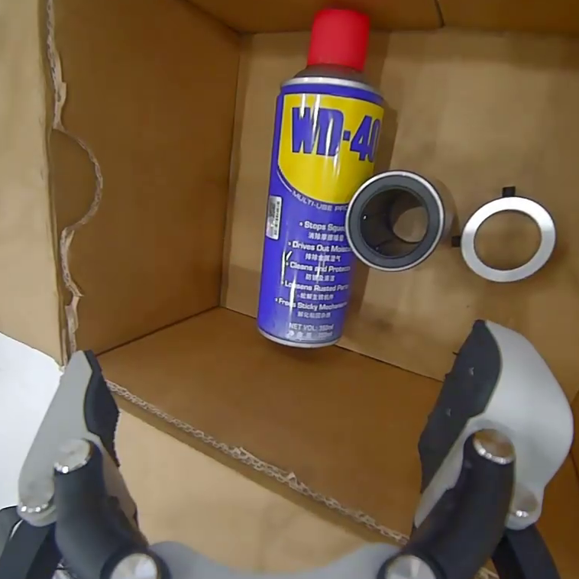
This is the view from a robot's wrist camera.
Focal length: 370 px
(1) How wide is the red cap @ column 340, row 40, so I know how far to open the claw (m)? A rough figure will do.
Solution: 0.03 m
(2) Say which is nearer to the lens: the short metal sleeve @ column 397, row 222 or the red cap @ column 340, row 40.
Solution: the red cap
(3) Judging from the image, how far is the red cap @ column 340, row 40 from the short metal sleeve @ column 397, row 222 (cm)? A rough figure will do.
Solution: 11 cm
